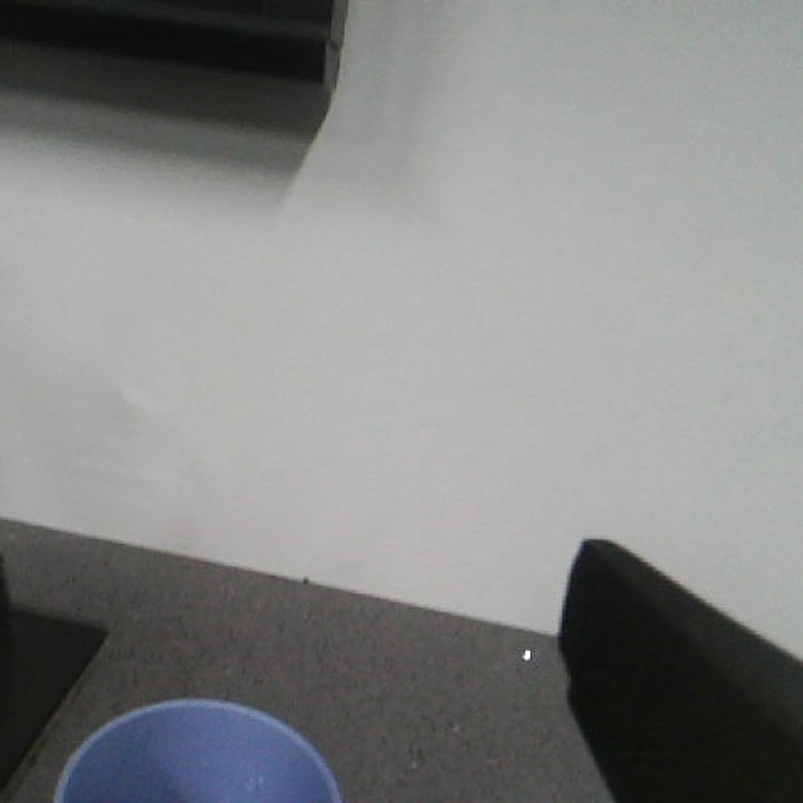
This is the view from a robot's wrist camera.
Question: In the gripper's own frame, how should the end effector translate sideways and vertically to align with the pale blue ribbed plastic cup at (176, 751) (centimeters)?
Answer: The gripper should go 3.8 centimeters left and 14.1 centimeters down.

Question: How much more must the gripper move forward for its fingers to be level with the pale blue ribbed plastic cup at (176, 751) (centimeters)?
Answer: It's 11.7 centimeters.

